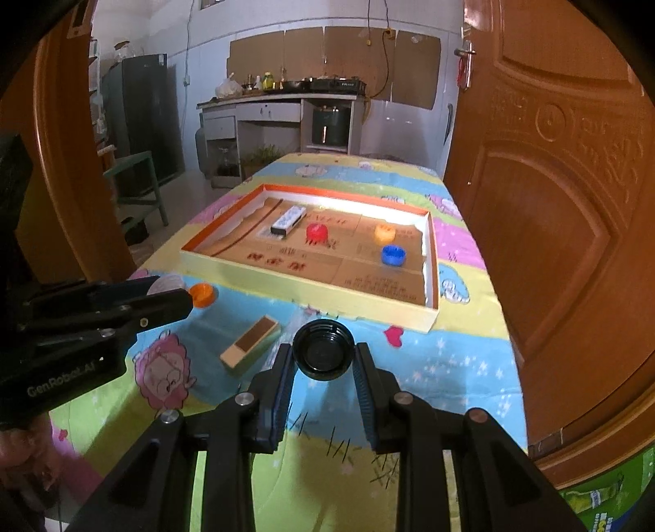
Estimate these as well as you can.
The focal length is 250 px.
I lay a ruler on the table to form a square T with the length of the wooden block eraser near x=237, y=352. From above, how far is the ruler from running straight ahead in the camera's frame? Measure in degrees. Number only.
55

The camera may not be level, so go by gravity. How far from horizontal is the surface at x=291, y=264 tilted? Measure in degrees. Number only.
11

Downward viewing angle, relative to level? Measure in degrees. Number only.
39

